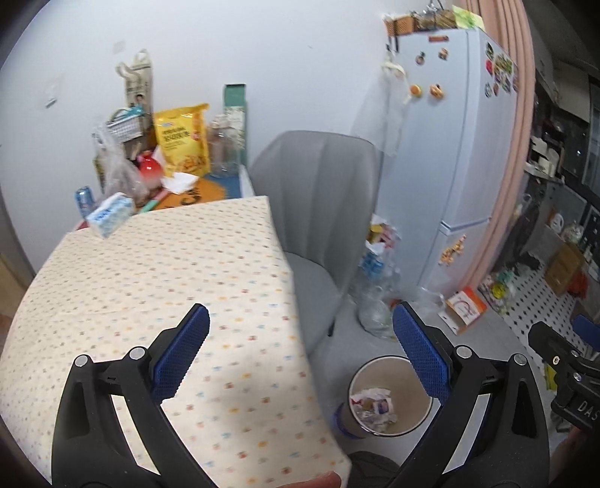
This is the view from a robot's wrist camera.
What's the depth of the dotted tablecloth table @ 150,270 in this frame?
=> The scene depth at the dotted tablecloth table @ 150,270 is 375 millimeters.
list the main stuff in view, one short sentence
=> There's a table, a grey chair, a fridge with magnets, a trash bin, a yellow bag, a can, a pink curtain and black gripper parts with blue pads.
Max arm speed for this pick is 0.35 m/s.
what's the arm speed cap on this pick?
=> 0.35 m/s
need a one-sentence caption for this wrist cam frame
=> A gripper camera looks across a home dining area with a patterned table, a grey chair and a fridge.
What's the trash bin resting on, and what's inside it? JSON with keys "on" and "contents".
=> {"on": "floor", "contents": "crumpled trash"}
